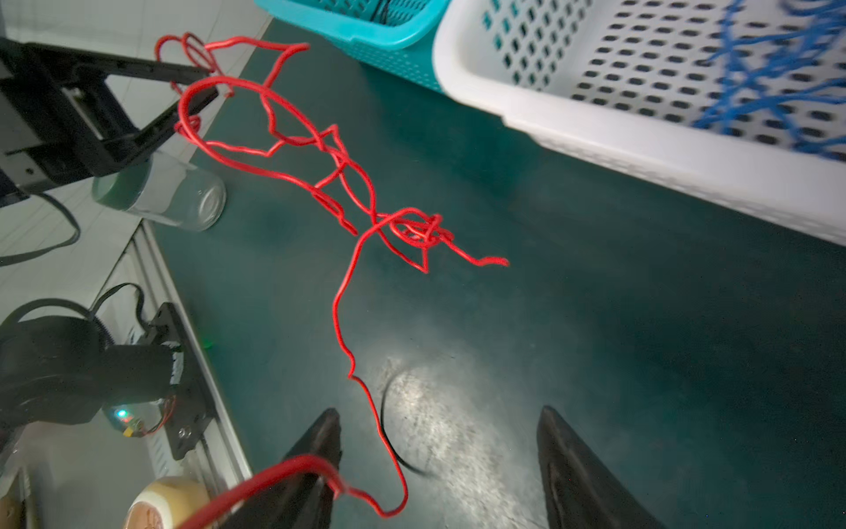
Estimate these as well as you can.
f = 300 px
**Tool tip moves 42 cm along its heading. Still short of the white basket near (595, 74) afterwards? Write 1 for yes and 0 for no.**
0

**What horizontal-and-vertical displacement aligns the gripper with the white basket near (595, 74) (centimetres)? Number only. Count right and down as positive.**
(12.1, -10.1)

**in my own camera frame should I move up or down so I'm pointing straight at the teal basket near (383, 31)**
up

